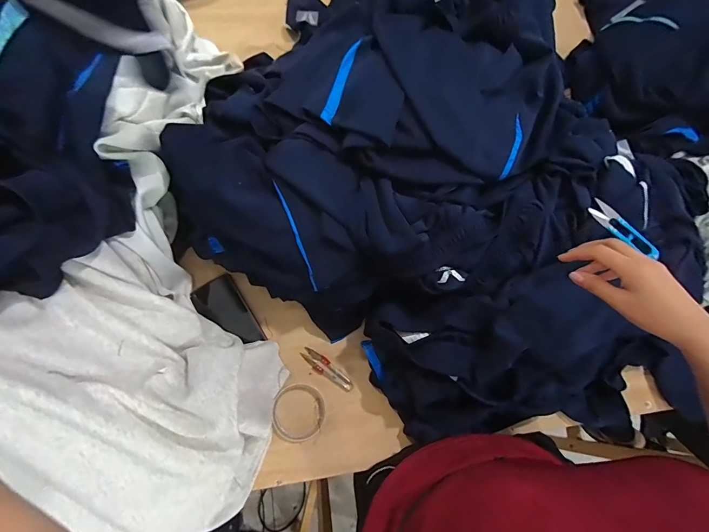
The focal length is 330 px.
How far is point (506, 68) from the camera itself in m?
0.499

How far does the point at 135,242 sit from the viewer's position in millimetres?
505

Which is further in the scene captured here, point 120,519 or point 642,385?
point 642,385

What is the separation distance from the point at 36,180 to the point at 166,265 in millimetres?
194

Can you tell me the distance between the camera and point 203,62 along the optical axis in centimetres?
64.6

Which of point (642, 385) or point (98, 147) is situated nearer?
point (98, 147)

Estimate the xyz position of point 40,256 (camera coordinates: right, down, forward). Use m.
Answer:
(-0.351, -0.011, 0.373)

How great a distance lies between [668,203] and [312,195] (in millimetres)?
557

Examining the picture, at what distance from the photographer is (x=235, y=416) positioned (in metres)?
0.455

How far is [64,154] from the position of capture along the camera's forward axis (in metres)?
0.453

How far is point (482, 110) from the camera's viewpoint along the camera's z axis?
1.605ft

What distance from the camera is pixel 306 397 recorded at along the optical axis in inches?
22.52

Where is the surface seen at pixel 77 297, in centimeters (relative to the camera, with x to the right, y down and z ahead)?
(-36.6, 4.1, 44.2)

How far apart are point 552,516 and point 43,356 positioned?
1.781 feet

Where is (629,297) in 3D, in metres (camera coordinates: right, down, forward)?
(0.284, 0.033, 0.345)

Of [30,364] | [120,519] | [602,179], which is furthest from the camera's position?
[602,179]

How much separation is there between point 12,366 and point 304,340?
0.366 meters

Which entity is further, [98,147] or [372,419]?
[372,419]

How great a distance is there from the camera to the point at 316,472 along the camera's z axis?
0.532 meters

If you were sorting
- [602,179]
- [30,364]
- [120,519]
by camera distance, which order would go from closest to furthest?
[30,364] < [120,519] < [602,179]

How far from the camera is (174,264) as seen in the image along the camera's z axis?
55.8cm

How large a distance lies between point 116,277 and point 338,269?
312mm

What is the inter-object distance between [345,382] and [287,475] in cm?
16.5
